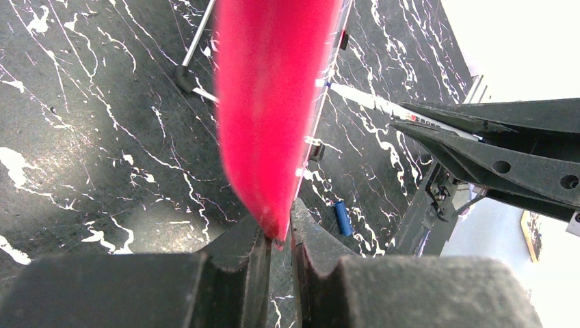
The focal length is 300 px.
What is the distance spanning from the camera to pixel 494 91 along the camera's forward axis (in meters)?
0.714

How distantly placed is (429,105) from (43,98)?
0.273 metres

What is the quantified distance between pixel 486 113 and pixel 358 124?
0.702ft

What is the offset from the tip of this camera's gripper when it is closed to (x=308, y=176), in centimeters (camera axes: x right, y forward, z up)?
(3.0, 19.4, 0.6)

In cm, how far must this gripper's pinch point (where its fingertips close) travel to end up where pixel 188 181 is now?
13.6

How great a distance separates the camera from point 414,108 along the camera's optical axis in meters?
0.221

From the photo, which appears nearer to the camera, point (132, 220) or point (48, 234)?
point (48, 234)

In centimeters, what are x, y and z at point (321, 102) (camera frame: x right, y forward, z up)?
(4.4, 35.9, 7.9)

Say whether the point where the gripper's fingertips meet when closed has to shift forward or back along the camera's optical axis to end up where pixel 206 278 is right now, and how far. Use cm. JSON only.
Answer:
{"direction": "back", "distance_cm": 10.9}

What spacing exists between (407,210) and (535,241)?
649 millimetres

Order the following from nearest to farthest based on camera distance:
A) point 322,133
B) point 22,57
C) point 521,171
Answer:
point 521,171 → point 22,57 → point 322,133

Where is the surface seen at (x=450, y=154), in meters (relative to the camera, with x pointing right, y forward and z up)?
(0.126, 0.223, 0.009)

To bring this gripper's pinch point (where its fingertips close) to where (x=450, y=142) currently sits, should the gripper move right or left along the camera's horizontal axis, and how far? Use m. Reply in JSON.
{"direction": "right", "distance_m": 0.117}

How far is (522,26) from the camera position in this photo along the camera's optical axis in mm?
586

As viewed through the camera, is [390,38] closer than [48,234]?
No

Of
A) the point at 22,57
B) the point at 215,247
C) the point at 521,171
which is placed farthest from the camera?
the point at 22,57

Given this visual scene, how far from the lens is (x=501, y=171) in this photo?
0.185 m

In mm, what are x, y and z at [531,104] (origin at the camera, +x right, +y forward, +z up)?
(153, 181, 39)

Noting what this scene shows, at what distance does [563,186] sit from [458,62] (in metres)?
0.568

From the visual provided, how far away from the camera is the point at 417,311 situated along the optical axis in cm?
3.0

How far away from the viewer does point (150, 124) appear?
0.243 metres

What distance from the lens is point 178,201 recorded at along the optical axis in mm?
251

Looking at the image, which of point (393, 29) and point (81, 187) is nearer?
point (81, 187)

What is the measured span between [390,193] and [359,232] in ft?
0.293

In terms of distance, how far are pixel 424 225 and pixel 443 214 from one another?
58mm

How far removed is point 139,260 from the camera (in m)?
0.034

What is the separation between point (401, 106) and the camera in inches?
8.81
